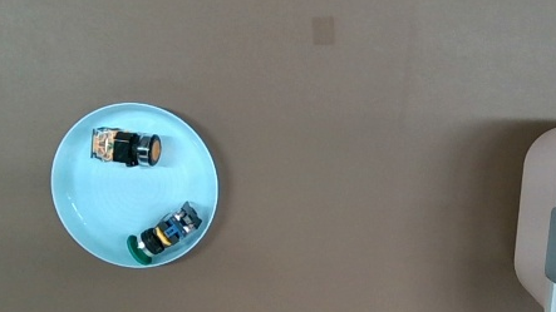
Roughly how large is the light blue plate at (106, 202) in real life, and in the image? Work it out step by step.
Real size: about 18.4 cm
Edges: (74, 125), (194, 245)
Apparent size = sqrt((194 - 74)^2 + (245 - 125)^2) = 170 px
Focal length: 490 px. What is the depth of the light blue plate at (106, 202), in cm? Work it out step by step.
Depth = focal length * real size / apparent size = 490 * 18.4 / 170 = 53.0 cm
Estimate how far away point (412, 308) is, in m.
0.573
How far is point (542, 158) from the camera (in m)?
0.472
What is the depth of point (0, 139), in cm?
54.6
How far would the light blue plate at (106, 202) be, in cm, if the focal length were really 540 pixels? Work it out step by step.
Depth = focal length * real size / apparent size = 540 * 18.4 / 170 = 58.4 cm
